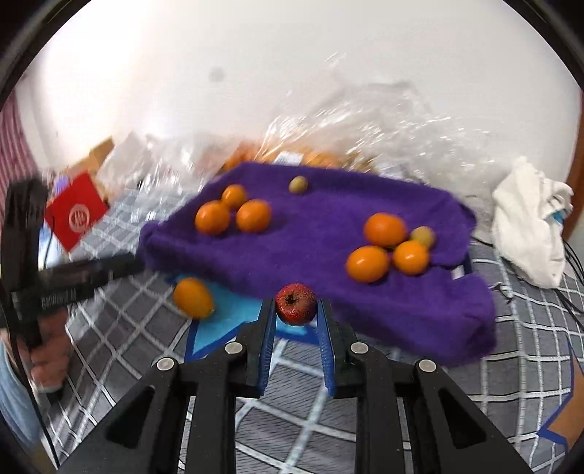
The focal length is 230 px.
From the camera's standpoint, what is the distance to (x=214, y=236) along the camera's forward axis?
0.845ft

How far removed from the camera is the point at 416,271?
0.599 ft

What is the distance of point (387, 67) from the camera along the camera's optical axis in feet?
0.89

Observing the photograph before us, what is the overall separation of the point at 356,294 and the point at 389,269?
6.8 cm

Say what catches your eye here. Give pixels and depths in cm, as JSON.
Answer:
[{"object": "blue mat", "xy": [234, 310], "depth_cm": 18.6}, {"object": "small yellowish fruit", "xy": [423, 236], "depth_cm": 20.2}, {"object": "small red apple", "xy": [296, 303], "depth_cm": 11.3}, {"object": "purple towel", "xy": [329, 277], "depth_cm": 20.2}]

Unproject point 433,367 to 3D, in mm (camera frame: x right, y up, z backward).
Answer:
(49, -42, -60)

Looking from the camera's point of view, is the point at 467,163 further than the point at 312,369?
Yes

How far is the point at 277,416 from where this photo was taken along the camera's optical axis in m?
0.12

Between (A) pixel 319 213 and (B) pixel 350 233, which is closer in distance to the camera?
(B) pixel 350 233

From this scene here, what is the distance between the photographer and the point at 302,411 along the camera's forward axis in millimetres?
121

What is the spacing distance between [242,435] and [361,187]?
306 mm

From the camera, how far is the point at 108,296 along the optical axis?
0.20 m

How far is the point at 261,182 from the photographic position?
1.106ft

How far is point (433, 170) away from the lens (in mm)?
308

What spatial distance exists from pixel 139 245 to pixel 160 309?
0.314 ft

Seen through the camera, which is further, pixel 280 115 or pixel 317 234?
pixel 280 115

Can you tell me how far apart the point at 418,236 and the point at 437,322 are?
103mm

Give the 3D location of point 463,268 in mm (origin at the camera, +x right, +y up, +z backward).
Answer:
(162, -20, -174)
